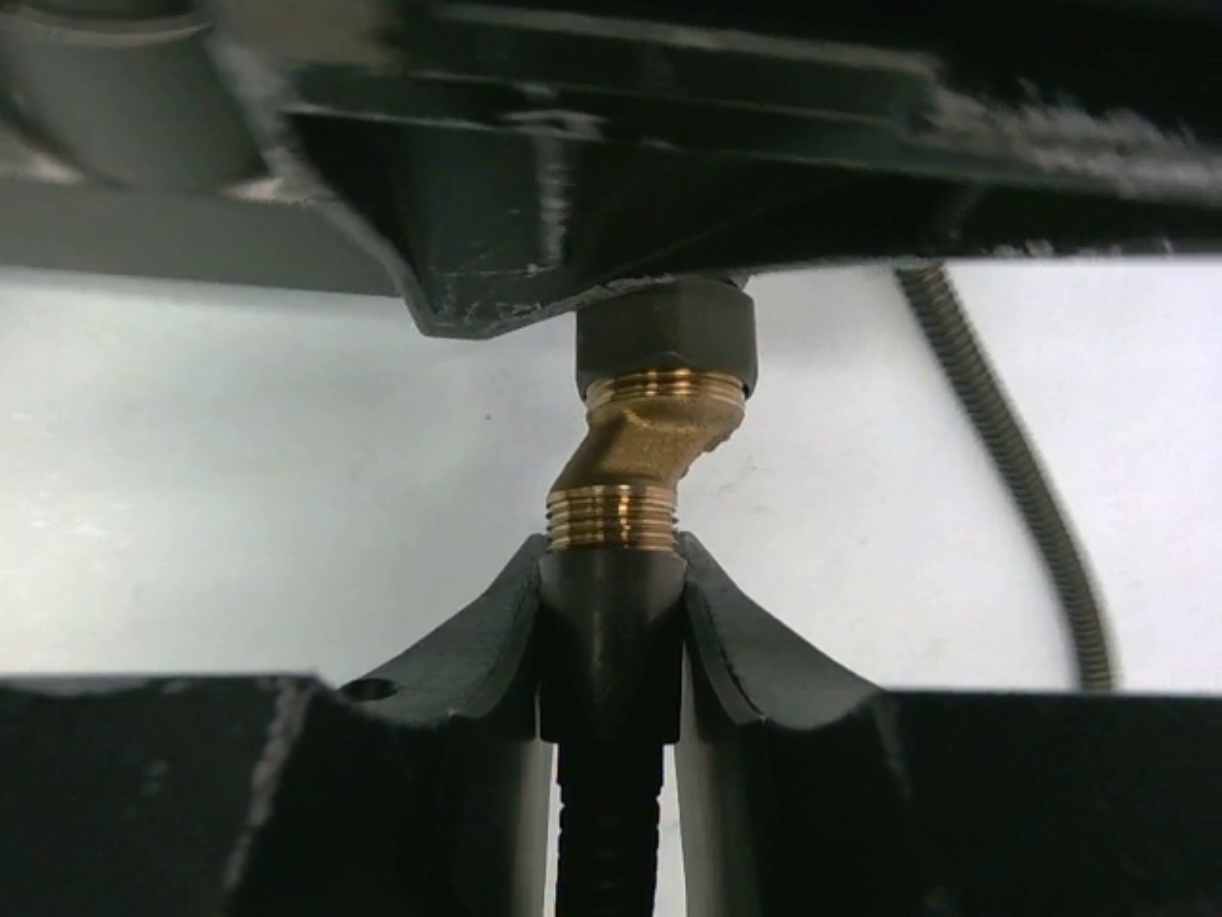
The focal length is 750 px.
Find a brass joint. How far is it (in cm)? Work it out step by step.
Location: (655, 419)
Edges: (613, 545), (678, 369)
Size in pixels = √((678 - 613)² + (545 - 369)²) = 188 px
Real size ≈ 2.8 cm
Depth = focal length · real size / size in pixels = 750 · 2.8 / 188 = 11.2 cm
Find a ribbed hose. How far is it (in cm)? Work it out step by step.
Location: (608, 778)
Edges: (560, 828), (657, 831)
Size in pixels = √((657 - 560)² + (831 - 828)²) = 97 px
Real size ≈ 1.4 cm
Depth = focal length · real size / size in pixels = 750 · 1.4 / 97 = 10.8 cm
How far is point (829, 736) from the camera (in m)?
0.042
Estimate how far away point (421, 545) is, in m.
0.174
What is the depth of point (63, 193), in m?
0.108
